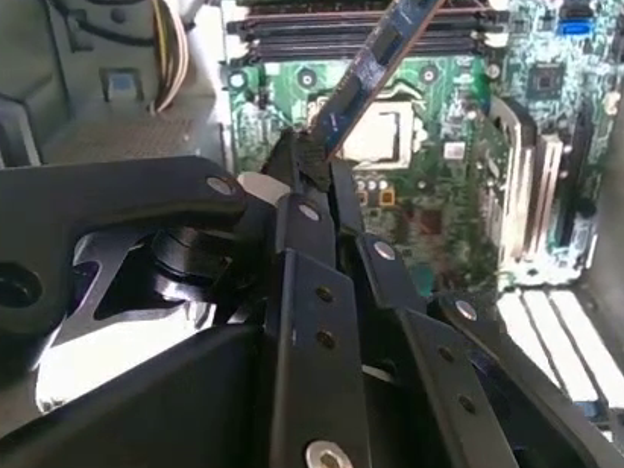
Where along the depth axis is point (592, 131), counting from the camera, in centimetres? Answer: 38.2
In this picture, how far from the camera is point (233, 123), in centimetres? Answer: 38.6
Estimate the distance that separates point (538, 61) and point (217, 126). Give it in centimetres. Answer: 20.4
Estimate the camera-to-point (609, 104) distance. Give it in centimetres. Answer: 37.3
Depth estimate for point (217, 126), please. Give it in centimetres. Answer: 38.9
